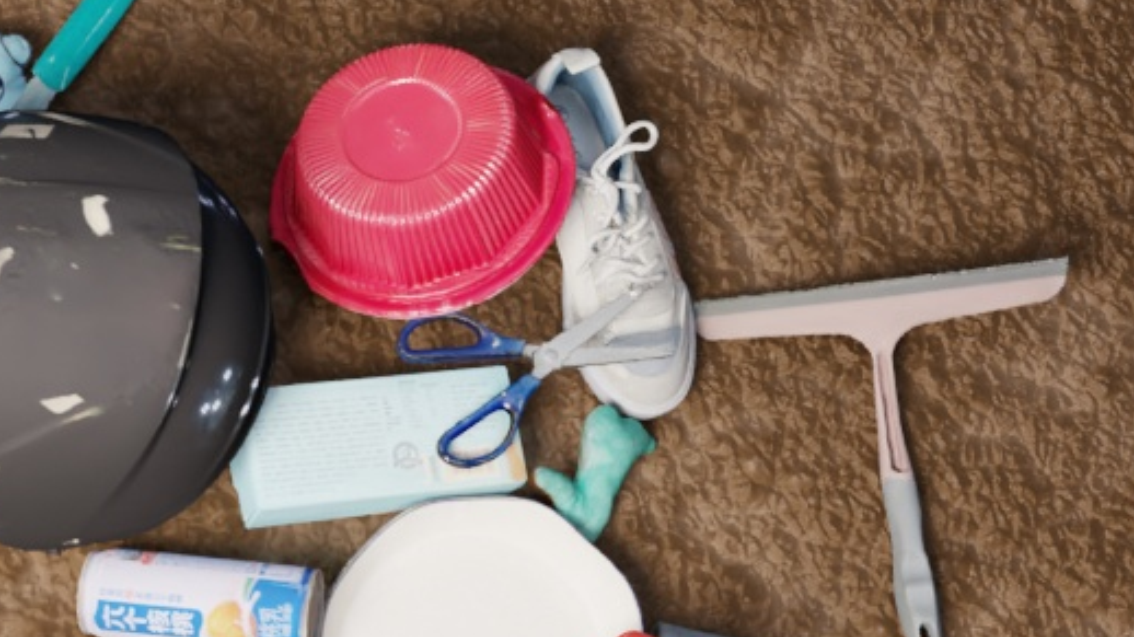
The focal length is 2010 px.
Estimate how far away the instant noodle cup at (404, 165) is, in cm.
122.3
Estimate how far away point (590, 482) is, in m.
1.234
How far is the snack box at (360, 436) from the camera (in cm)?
121.9
